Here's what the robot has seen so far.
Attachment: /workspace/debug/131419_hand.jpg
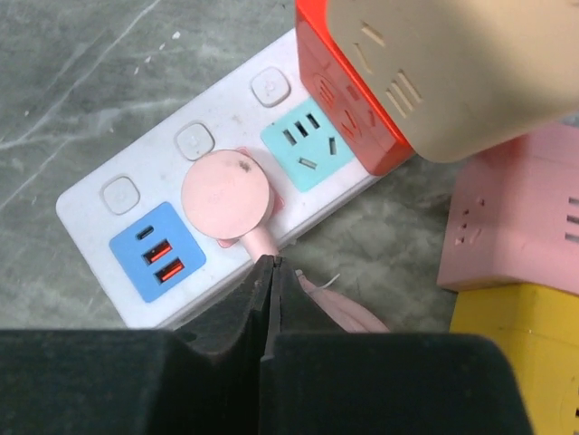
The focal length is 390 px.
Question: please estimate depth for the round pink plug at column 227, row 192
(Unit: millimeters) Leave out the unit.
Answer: 155

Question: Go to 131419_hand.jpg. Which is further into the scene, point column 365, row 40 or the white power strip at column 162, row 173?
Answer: white power strip at column 162, row 173

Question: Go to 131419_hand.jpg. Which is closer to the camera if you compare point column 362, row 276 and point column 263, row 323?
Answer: point column 263, row 323

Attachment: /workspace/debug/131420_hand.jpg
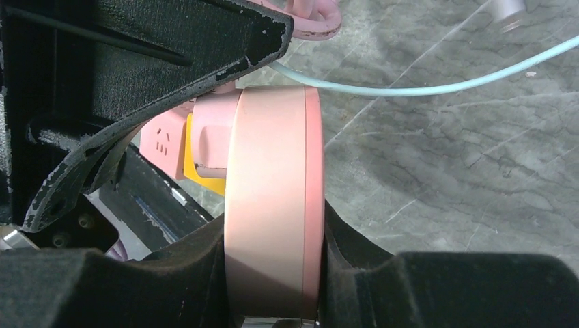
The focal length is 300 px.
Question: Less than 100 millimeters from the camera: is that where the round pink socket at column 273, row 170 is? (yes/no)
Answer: Yes

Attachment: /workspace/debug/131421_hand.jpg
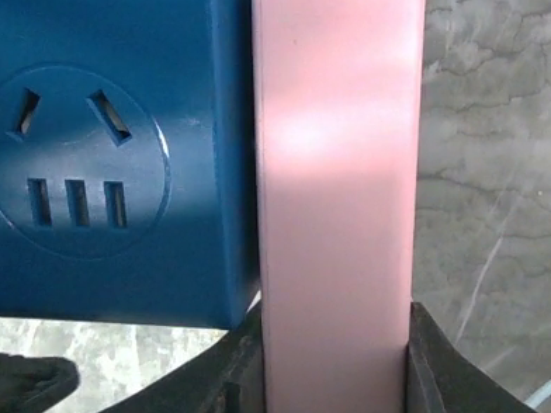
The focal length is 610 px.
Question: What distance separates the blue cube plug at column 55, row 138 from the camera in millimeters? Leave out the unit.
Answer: 99

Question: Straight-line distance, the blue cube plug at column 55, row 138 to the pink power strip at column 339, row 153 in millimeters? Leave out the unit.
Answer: 43

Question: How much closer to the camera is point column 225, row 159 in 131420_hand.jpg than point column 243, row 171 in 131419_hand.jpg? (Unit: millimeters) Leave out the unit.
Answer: 50

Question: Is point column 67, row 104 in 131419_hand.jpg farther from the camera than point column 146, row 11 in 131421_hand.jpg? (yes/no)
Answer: Yes

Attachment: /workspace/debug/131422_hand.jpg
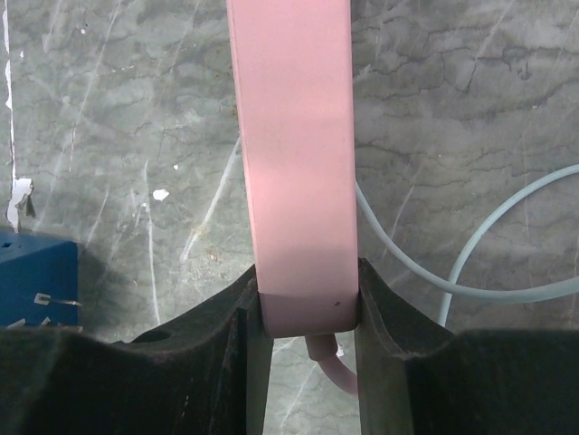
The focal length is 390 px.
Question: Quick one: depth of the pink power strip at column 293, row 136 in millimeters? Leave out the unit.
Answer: 93

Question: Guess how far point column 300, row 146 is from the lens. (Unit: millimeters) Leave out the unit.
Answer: 94

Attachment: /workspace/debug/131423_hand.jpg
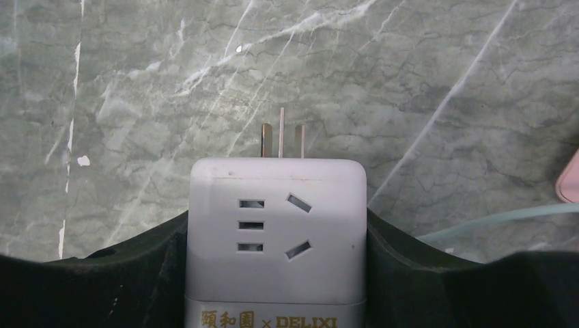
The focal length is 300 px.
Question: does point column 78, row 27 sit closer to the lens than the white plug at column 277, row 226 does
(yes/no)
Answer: No

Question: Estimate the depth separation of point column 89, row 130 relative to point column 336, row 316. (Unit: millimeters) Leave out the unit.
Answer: 71

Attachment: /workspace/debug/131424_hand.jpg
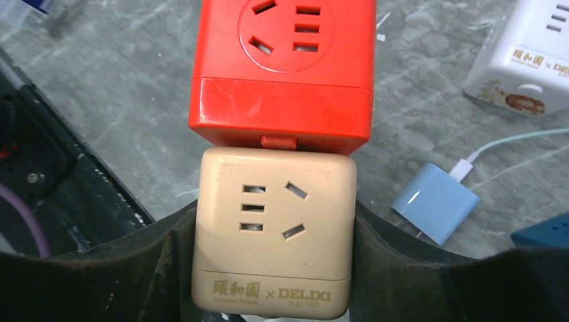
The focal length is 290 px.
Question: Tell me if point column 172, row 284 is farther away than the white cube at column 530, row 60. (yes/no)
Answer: No

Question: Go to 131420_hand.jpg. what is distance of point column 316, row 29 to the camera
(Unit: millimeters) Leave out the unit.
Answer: 110

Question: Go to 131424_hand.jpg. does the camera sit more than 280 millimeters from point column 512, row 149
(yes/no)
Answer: No

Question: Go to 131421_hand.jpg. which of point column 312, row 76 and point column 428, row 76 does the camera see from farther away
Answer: point column 428, row 76

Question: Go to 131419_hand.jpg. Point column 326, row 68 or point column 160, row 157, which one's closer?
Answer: point column 326, row 68

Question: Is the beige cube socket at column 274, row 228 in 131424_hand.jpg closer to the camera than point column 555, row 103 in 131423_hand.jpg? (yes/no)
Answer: Yes

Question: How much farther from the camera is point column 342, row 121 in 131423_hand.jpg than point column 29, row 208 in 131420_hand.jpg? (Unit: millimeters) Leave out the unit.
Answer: 45

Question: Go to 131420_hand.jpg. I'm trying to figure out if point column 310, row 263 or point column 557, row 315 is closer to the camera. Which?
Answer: point column 557, row 315

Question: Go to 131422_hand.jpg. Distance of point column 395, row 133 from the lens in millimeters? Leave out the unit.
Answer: 152

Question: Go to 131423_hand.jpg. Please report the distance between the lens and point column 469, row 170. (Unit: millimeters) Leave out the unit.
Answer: 147

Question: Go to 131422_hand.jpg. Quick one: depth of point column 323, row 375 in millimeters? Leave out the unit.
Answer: 177

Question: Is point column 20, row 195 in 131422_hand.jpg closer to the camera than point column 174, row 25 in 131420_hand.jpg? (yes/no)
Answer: No

